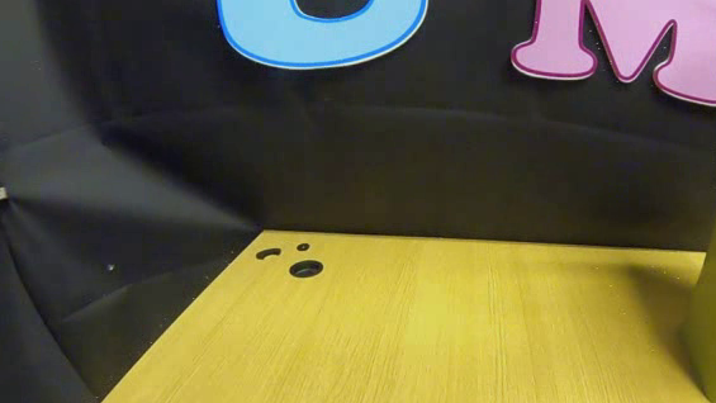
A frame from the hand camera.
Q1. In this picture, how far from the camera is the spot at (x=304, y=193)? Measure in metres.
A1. That's 0.674 metres.

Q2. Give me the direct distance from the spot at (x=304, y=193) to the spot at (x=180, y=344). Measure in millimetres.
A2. Best guess: 339 millimetres.

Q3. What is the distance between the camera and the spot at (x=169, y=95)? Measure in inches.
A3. About 23.8 inches.

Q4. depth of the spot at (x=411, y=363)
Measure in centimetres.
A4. Its depth is about 40.2 centimetres.

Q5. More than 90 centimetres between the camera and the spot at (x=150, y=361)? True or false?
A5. False.

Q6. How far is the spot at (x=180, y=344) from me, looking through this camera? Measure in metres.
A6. It's 0.449 metres away.

